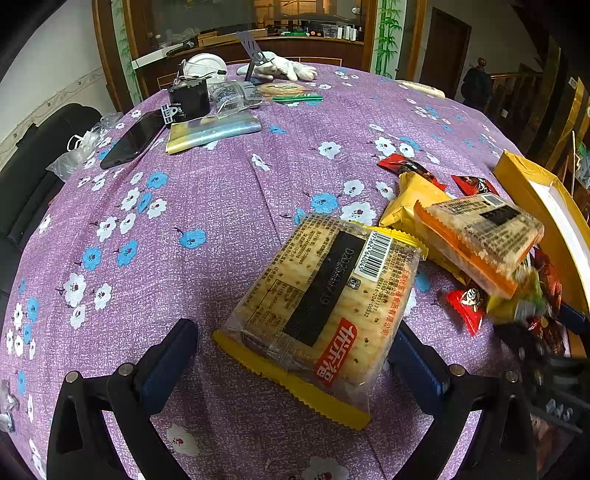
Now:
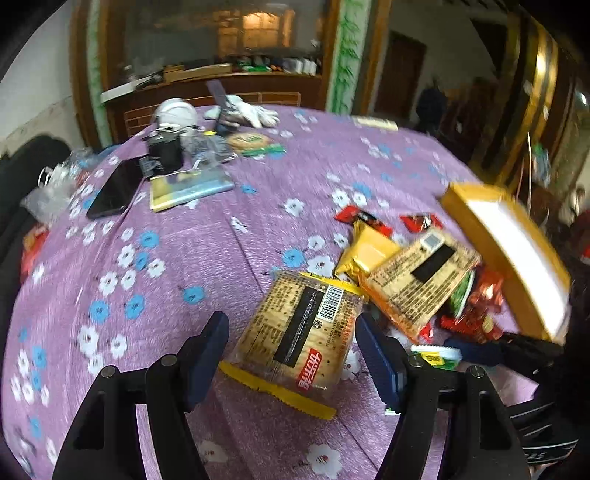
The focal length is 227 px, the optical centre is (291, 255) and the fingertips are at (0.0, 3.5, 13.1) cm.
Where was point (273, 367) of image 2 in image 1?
[282, 343]
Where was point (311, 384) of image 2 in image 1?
[336, 375]
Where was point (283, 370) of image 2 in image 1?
[296, 348]
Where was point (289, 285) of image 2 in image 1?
[317, 229]
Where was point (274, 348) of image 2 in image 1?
[287, 315]
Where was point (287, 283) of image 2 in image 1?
[314, 227]
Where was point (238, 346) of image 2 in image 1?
[238, 309]
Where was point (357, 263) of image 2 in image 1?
[408, 211]
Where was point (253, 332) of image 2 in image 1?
[260, 291]
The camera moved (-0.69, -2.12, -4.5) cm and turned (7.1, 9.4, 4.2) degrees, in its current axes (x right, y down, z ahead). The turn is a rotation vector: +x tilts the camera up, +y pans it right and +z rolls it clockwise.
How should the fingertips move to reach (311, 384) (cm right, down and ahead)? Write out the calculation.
Same point in image 1: (336, 375)
Lens distortion: too large to triangulate
Depth by eye ≈ 12.3 cm
Right of the camera ≈ 1.2 cm
Down from the camera ≈ 7.9 cm
Offset = (right, down, depth) - fingertips = (1.2, 7.9, 12.3) - (0.0, 3.5, 13.1) = (1.2, 4.4, -0.8) cm
Between the fingers? no
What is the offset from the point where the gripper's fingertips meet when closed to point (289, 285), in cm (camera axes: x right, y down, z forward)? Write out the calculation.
Same point in image 1: (317, 229)
Lens distortion: small
Without the rotation = (317, 229) rotated by (-7.1, -9.4, -4.2) degrees = (279, 257)
Shift in y = 257 - 285 = -28 px
Pixels from centre = 257 - 255 = 2 px
Depth = (focal length * move down - pixels from centre * move ahead) / shift = (227 * (-2.12) - 2 * (-4.5)) / (-28) = (-481.24 - (-9)) / (-28) = -472.24 / (-28) = 16.9 cm
Right of the camera = (x - centre x) * depth / focal length = (289 - 291) * 16.9 / 227 = -0.1 cm
Down from the camera = (y - centre y) * depth / focal length = (285 - 255) * 16.9 / 227 = 2.2 cm
Offset = (right, down, depth) - fingertips = (-0.1, 2.2, 16.9) - (0.0, 3.5, 13.1) = (-0.1, -1.3, 3.8) cm
Between the fingers? no
